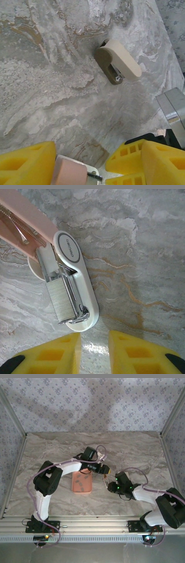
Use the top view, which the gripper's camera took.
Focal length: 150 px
<question>Determine whether the tan stapler at pixel column 119, row 61 is within 9 cm of the end-effector fingertips. Answer in JSON.</question>
<answer>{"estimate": false}</answer>
